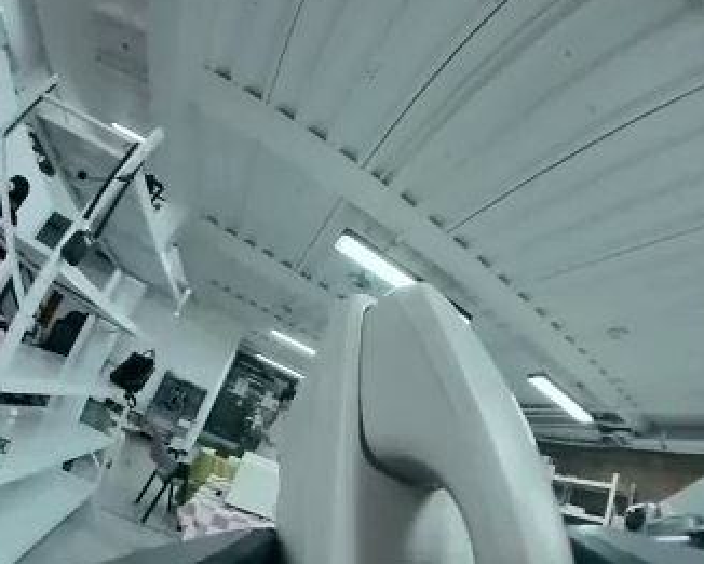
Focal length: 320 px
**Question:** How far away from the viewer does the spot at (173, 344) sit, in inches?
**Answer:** 204.5 in

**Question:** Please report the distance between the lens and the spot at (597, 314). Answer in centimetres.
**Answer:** 212.6 cm

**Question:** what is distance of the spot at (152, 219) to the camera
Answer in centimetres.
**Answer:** 151.9 cm

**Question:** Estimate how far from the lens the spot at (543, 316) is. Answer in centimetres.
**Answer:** 246.1 cm

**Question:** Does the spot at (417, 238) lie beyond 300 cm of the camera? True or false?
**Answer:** false

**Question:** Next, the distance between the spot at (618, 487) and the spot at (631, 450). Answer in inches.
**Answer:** 21.3 in

